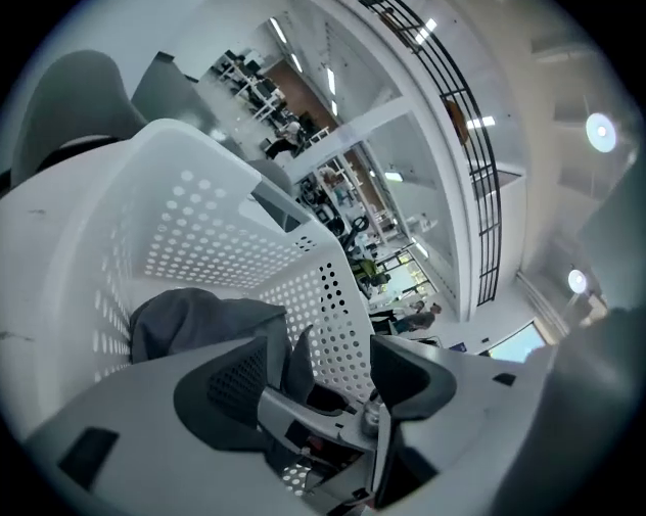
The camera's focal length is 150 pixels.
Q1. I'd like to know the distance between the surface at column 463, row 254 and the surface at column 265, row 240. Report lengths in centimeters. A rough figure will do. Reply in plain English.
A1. It's about 367 cm.

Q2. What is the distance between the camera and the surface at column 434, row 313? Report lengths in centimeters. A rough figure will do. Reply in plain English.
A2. The camera is 281 cm from the surface at column 434, row 313.

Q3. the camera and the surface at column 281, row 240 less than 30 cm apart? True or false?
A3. True

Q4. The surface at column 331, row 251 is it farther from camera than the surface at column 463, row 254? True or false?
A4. False

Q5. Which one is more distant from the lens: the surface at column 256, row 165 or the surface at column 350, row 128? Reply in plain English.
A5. The surface at column 350, row 128 is deeper.

